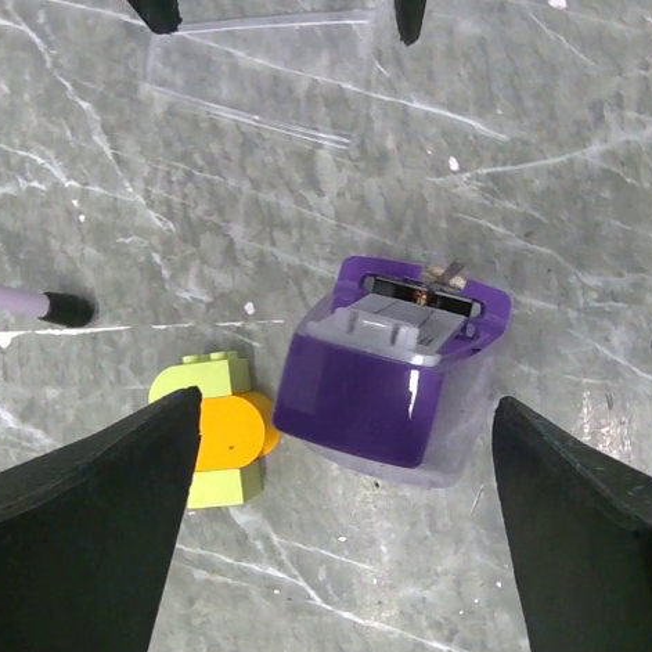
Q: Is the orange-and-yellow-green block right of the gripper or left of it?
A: left
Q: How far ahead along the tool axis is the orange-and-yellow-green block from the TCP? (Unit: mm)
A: 78mm
